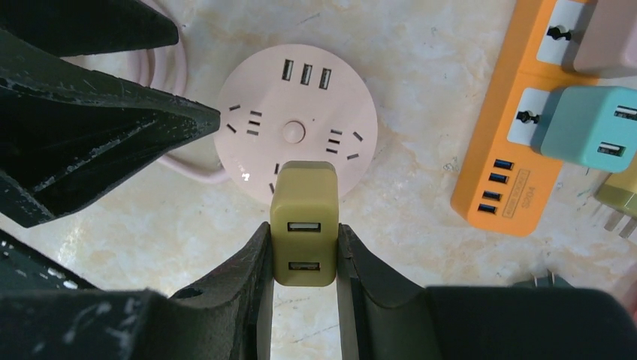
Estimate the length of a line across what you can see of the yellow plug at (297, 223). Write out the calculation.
Physical span ≈ 2.5 cm
Endpoints: (270, 223), (338, 223)
Span in the image = 338 − 270 = 68 px
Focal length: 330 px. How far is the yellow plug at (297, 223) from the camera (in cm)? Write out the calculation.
Depth = focal length × physical span ÷ span in the image = 330 × 2.5 ÷ 68 = 12.1 cm
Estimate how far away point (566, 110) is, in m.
0.175
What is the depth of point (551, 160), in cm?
20.5
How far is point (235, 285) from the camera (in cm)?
7.7
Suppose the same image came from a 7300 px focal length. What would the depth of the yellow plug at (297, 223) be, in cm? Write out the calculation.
Depth = focal length × physical span ÷ span in the image = 7300 × 2.5 ÷ 68 = 268.4 cm
